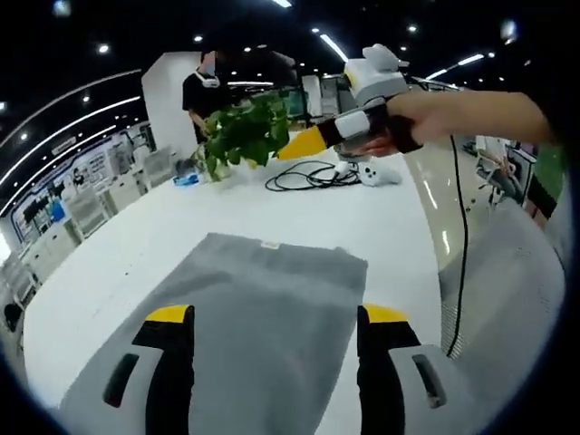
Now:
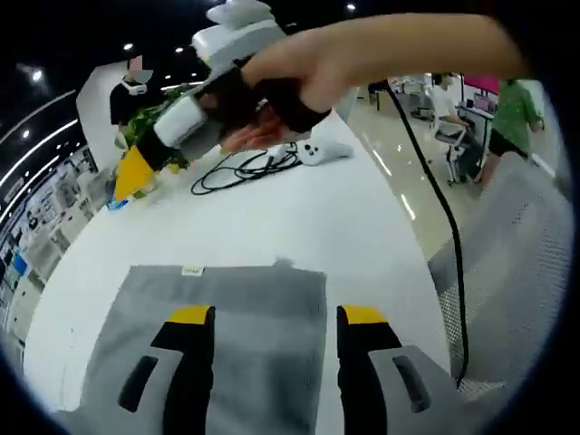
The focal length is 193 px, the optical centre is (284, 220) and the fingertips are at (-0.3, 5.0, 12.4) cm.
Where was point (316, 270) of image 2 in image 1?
[362, 258]
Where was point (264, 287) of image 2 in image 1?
[324, 263]
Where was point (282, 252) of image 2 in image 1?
[341, 243]
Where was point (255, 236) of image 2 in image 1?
[322, 229]
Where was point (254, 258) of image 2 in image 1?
[318, 243]
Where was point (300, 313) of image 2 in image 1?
[347, 283]
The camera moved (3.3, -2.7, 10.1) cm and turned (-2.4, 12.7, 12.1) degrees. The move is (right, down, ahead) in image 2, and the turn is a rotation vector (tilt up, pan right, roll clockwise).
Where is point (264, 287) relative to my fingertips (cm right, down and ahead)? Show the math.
Match in image 1: (324, 263)
Lens distortion: small
With the camera's turn undone = (324, 263) rotated by (2.4, -12.7, -12.1) degrees = (288, 249)
Shift in y = 249 - 287 = -38 px
Pixels from centre = 249 - 220 = 29 px
Depth = (focal length · move down - pixels from centre · move ahead) / shift = (193 · (-2.7) - 29 · 10.1) / (-38) = (-521.1 - 292.9) / (-38) = -814 / (-38) = 21.4 cm
Right of the camera ≈ -2.3 cm
Down from the camera ≈ 7.8 cm
Offset = (right, down, depth) - fingertips = (-2.3, 7.8, 21.4) - (-0.3, 5.0, 12.4) = (-2.0, 2.8, 9.0) cm
Between the fingers? no
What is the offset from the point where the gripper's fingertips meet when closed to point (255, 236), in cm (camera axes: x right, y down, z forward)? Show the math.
Match in image 1: (322, 229)
Lens distortion: small
With the camera's turn undone = (322, 229) rotated by (2.4, -12.7, -12.1) degrees = (279, 217)
Shift in x = 279 - 255 = 24 px
Pixels from centre = 279 - 284 = -5 px
Depth = (focal length · move right - pixels from centre · move ahead) / shift = (193 · 3.3 - (-5) · 10.1) / 24 = (636.9 - (-50.5)) / 24 = 687.4 / 24 = 28.6 cm
Right of the camera = (x - centre x) · depth / focal length = (255 - 284) · 28.6 / 193 = -4.3 cm
Down from the camera = (y - centre y) · depth / focal length = (236 - 220) · 28.6 / 193 = 2.4 cm
Offset = (right, down, depth) - fingertips = (-4.3, 2.4, 28.6) - (-0.3, 5.0, 12.4) = (-4.0, -2.6, 16.2) cm
Between the fingers? no
